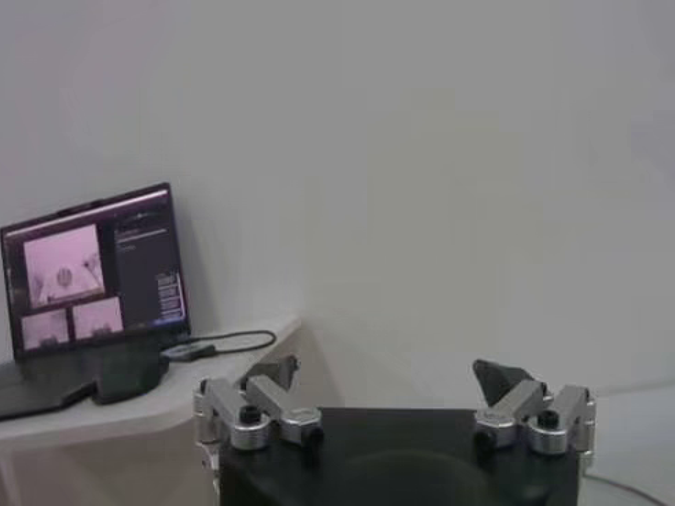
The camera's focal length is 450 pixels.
| camera-to-point at (616, 293) distance | 62.2 centimeters |
| more remote of the point at (194, 377) and the point at (62, 304) | the point at (62, 304) |
| shallower of the point at (597, 468) and the point at (293, 253) | the point at (597, 468) |
| the point at (197, 283) distance from viewpoint | 80.2 centimeters |
| range to the point at (288, 187) | 74.3 centimeters |
| line length the point at (293, 253) to the point at (616, 293) | 49.4 centimeters |
